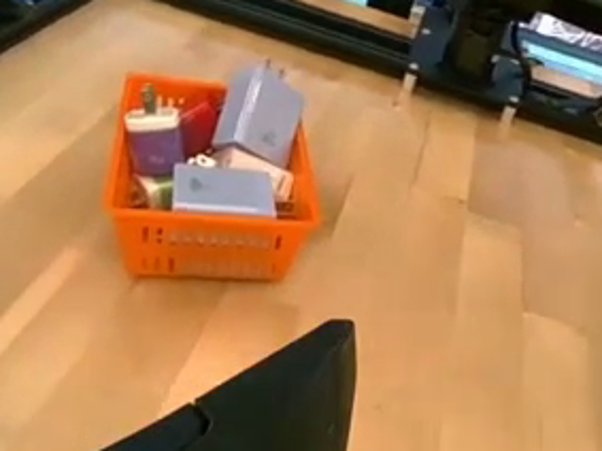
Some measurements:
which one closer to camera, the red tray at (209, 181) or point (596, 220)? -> the red tray at (209, 181)
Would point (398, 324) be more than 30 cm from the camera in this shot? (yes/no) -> yes
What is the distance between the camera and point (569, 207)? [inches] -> 23.0 in
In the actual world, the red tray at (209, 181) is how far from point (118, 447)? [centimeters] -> 34.6 cm
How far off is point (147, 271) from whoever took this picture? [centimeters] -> 41.9 cm
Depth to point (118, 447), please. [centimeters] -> 7.0 cm
